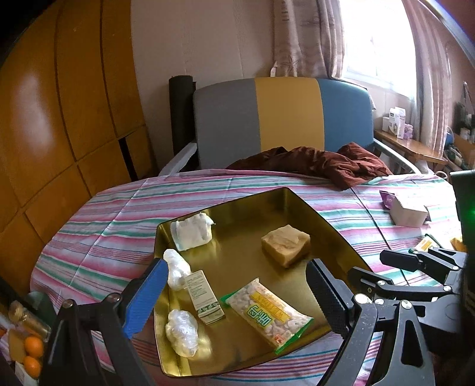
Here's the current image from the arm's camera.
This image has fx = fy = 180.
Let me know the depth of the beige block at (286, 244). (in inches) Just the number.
10.7
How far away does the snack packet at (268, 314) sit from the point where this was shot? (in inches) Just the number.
7.4
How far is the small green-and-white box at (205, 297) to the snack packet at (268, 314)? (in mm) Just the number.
84
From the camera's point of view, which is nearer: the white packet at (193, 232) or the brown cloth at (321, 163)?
white packet
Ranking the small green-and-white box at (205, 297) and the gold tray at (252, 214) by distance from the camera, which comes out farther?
gold tray
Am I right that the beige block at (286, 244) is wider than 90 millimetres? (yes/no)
No
